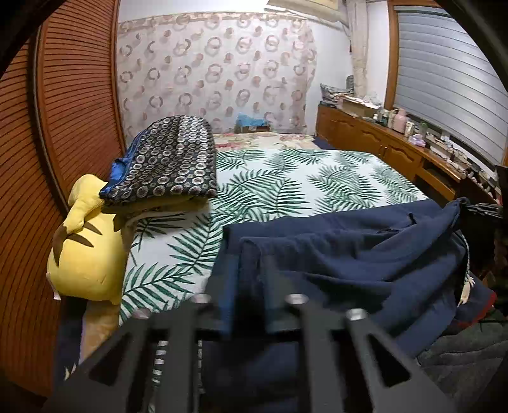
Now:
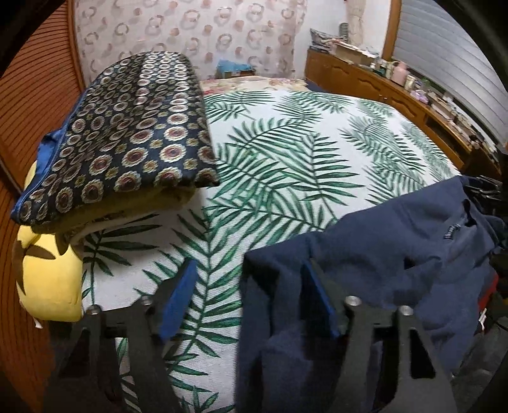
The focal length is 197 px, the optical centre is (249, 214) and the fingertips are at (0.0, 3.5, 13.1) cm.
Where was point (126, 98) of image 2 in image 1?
[170, 148]
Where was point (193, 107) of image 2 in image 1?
[209, 160]
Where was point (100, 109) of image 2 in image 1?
[153, 152]
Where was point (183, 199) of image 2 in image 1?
[199, 205]
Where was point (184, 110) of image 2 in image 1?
[204, 162]
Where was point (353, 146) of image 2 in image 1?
[314, 186]
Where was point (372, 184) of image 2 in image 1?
[319, 208]
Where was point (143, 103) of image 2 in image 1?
[181, 153]
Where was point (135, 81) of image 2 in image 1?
[175, 138]
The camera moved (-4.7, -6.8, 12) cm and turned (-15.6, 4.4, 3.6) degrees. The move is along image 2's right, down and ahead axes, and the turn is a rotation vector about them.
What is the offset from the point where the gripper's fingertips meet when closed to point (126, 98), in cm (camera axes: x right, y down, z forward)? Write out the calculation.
Match in image 1: (170, 148)
Lens distortion: too large to triangulate
Depth by eye ≈ 15.6 cm
Right of the camera ≈ -13.5 cm
Down from the camera ≈ -12.6 cm
From the fingertips = (right, down, depth) - fingertips = (-13.5, -12.6, 15.6) - (0.0, 3.5, 13.1) = (-13.5, -16.1, 2.5) cm
Between the fingers? no
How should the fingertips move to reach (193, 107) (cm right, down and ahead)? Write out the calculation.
Match in image 1: (209, 160)
Lens distortion: too large to triangulate
Depth by eye ≈ 14.5 cm
Right of the camera ≈ -4.8 cm
Down from the camera ≈ -9.1 cm
From the fingertips = (right, down, depth) - fingertips = (-4.8, -9.1, 14.5) - (0.0, 3.5, 13.1) = (-4.8, -12.6, 1.4) cm
Between the fingers? no
